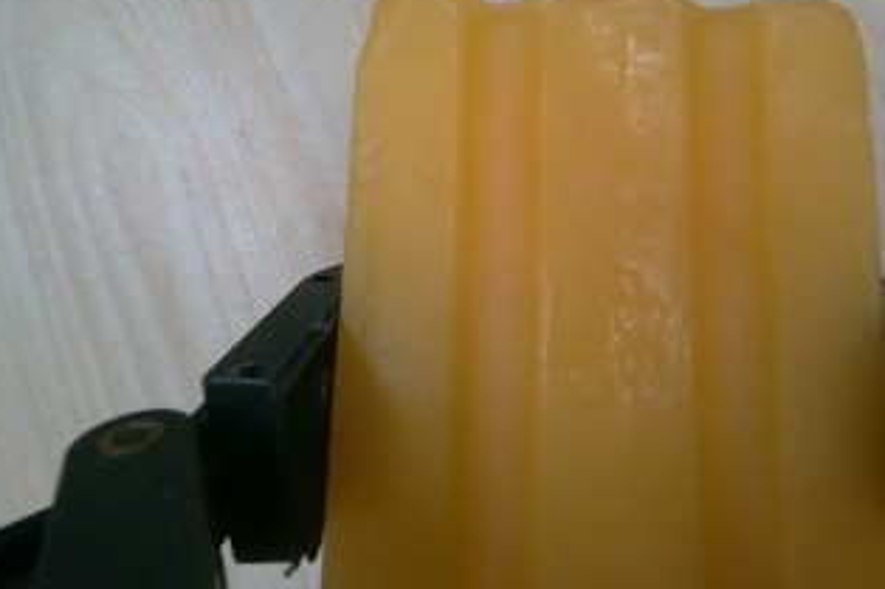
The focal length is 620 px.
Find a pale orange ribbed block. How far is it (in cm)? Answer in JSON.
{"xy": [613, 426], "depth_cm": 7.3}
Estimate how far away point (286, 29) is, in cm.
13.0
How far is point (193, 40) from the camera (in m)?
0.129
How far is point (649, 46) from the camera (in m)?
0.081
